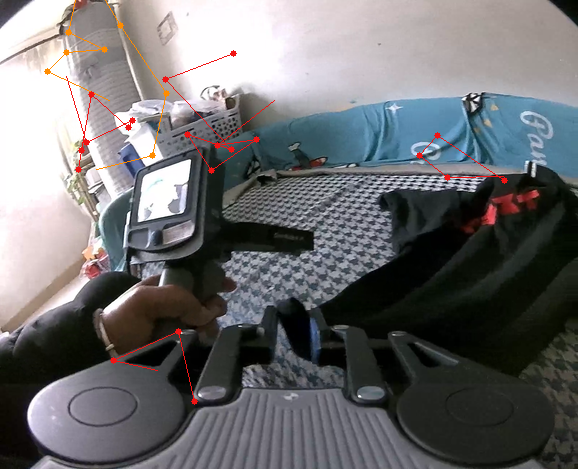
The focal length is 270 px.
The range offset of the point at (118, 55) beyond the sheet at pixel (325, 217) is 52.6 cm.
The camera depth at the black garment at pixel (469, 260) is 27.8 cm.
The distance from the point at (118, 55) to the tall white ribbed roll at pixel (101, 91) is 28.2 cm.
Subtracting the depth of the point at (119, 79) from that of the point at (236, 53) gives -26.8 cm.
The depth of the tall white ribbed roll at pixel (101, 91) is 102.2 cm.
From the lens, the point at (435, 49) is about 47.0 cm away.
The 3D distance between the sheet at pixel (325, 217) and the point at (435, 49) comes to 54.9 cm.
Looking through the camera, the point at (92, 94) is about 98.6 cm away.
